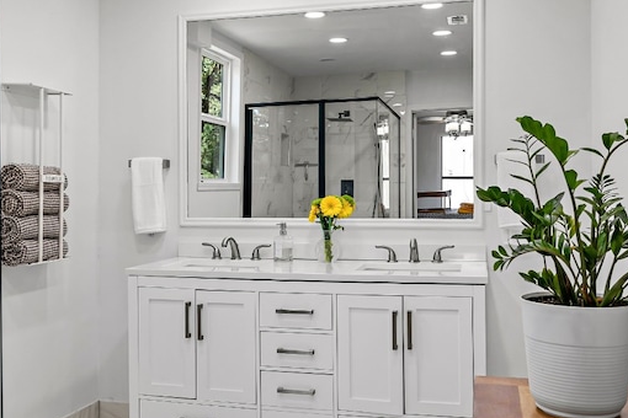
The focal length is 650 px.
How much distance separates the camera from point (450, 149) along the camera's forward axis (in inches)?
117

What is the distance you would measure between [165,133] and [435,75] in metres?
1.40

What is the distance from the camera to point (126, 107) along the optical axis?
340cm

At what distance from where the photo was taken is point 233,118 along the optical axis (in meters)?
3.28

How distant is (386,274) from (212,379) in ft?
2.84

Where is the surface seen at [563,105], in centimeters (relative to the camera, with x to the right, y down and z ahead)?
(111, -46, 287)

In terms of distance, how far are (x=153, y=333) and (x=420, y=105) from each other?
62.8 inches

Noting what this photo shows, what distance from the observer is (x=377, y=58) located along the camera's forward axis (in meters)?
3.09

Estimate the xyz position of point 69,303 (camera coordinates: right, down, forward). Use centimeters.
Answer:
(-122, 47, 322)

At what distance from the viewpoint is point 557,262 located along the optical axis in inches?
51.8

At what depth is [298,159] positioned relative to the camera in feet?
10.4

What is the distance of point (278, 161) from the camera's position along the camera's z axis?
3206 mm

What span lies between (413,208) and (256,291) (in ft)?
2.83

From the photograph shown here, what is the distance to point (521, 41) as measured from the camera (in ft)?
9.54

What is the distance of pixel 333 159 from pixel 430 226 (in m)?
0.57

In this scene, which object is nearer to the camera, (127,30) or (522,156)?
(522,156)

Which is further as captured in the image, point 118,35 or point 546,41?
point 118,35

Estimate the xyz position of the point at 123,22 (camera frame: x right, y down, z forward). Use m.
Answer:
(-1.00, -0.98, 3.40)

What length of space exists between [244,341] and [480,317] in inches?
38.0

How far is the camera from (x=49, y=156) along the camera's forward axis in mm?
3046
